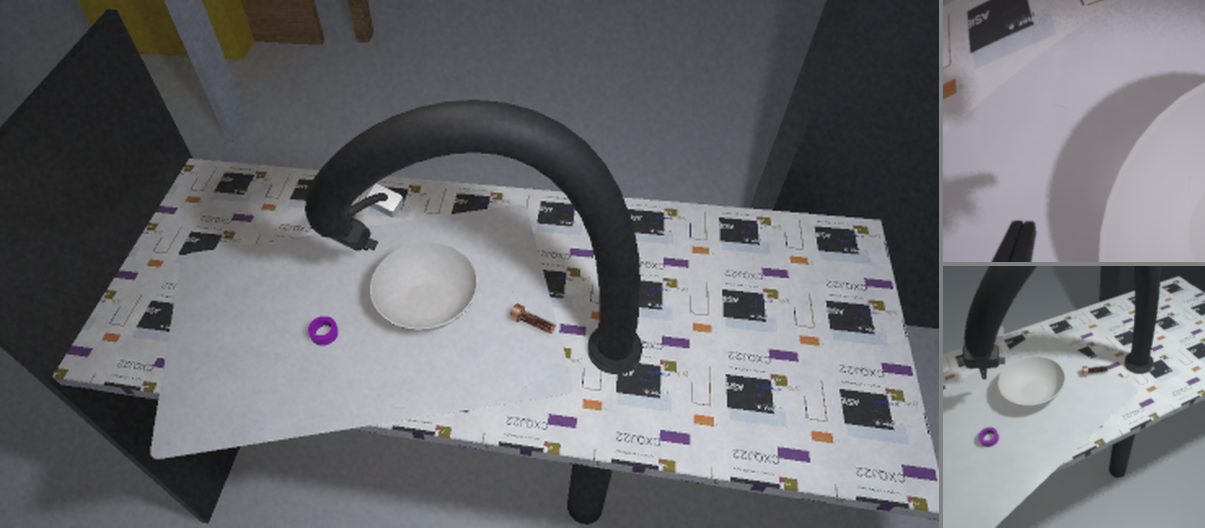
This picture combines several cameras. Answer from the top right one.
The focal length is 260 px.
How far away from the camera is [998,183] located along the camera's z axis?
8.07 inches

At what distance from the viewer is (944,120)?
231 mm

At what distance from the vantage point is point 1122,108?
19.3 cm

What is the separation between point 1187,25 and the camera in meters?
0.194

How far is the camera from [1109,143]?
191 millimetres

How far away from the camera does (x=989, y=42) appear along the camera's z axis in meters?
0.236

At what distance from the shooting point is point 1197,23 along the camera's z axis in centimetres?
19.2

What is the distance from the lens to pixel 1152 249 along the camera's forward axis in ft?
0.503
